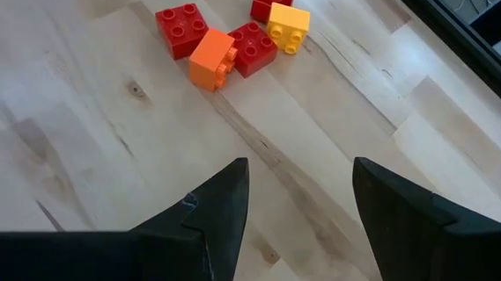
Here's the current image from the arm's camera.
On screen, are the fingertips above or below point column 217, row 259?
above
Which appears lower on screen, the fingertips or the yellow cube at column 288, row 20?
the fingertips
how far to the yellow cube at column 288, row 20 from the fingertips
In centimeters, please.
15.0 cm
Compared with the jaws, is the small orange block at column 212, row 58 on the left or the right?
left
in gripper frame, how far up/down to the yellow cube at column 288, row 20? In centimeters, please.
up: 5.2 cm
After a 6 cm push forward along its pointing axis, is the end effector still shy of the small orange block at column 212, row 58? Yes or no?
yes
